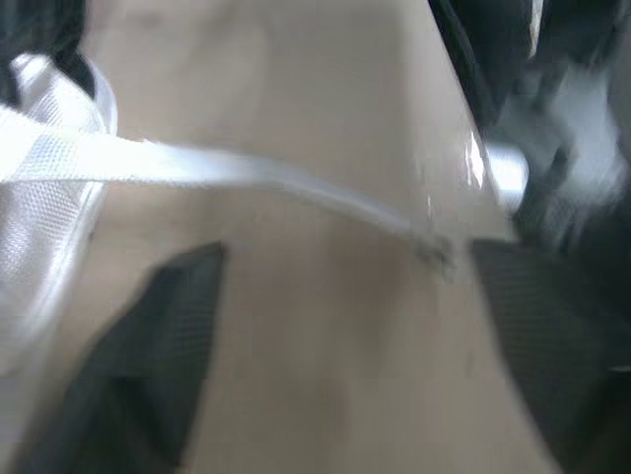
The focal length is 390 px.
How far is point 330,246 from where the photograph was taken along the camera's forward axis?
14.8 centimetres

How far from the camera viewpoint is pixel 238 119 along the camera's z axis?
0.594 ft

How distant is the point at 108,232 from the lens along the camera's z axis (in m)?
0.14

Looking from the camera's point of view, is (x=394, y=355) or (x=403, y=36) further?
(x=403, y=36)

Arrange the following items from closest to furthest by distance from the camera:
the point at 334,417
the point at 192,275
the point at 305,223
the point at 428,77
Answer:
1. the point at 192,275
2. the point at 334,417
3. the point at 305,223
4. the point at 428,77

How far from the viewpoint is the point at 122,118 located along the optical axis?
0.17m

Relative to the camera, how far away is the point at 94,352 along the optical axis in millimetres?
61

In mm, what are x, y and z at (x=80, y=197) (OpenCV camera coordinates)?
(-83, -13, 133)

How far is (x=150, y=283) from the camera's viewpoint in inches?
2.89

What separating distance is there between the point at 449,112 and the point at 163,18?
16.9cm

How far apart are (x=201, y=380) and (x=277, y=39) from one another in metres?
0.20

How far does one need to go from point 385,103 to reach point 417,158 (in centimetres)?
3.9

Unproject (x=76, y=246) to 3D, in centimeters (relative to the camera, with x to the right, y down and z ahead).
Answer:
(-8.2, 0.4, 13.0)

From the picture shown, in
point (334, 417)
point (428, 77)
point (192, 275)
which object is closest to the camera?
point (192, 275)

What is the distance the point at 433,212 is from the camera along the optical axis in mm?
161

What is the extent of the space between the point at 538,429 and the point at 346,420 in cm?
5.5

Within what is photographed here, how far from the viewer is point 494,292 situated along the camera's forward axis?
3.59 inches

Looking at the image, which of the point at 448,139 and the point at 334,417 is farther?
the point at 448,139

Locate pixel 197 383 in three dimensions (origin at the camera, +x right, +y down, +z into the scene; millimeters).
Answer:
(-24, 29, 76)

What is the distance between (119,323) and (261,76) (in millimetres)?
167

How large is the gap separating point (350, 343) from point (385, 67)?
15.4 cm

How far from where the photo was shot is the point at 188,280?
0.244 feet

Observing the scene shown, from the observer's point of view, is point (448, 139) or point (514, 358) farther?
point (448, 139)
